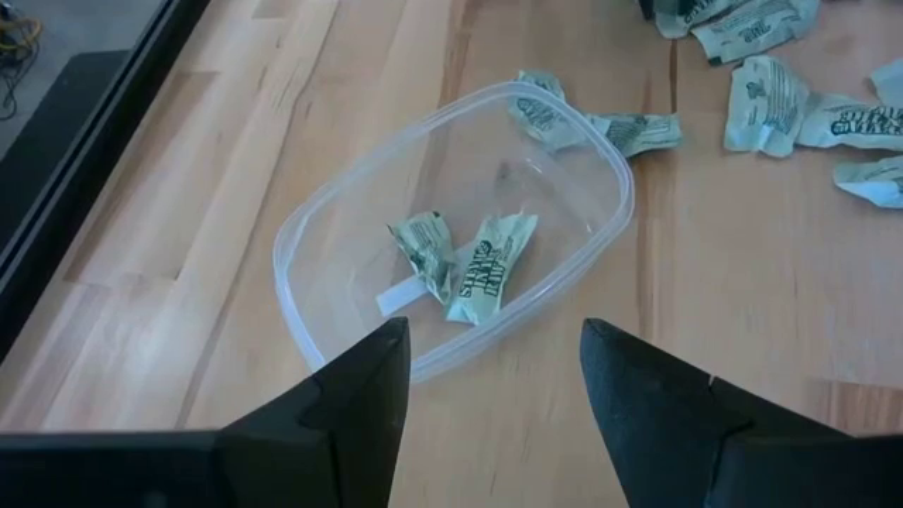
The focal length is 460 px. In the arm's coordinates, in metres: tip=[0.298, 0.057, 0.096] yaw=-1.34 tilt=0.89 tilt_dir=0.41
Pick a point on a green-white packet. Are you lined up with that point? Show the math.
Green-white packet: at (502, 237)
Spot straight below the gripper: (528, 415)
Error right in the image ≈ -0.005 m
Error up in the image ≈ 0.078 m
Image right, in the arm's axes = (cos(yaw), sin(yaw)) = (cos(-1.34), sin(-1.34)) = (0.229, -0.973)
Image up, in the arm's axes = (-sin(yaw), cos(yaw)) = (0.973, 0.229)
Move = error right * image right + error up * image up = -0.005 * (0.229, -0.973) + 0.078 * (0.973, 0.229) = (0.075, 0.023) m
New position = tip + move = (0.298, 0.057) + (0.075, 0.023) = (0.373, 0.080) m
Distance to move = sqrt(0.075^2 + 0.023^2) = 0.078 m
Lined up (within 0.02 m)? 0.078 >= 0.02, so no
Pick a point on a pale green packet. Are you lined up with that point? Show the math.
Pale green packet: at (550, 129)
Spot straight below the gripper: (528, 415)
Error right in the image ≈ 0.023 m
Error up in the image ≈ 0.139 m
Image right, in the arm's axes = (cos(yaw), sin(yaw)) = (cos(-1.34), sin(-1.34)) = (0.229, -0.973)
Image up, in the arm's axes = (-sin(yaw), cos(yaw)) = (0.973, 0.229)
Move = error right * image right + error up * image up = 0.023 * (0.229, -0.973) + 0.139 * (0.973, 0.229) = (0.141, 0.009) m
New position = tip + move = (0.298, 0.057) + (0.141, 0.009) = (0.439, 0.066) m
Distance to move = sqrt(0.141^2 + 0.009^2) = 0.141 m
Lined up (within 0.02 m)? 0.141 >= 0.02, so no
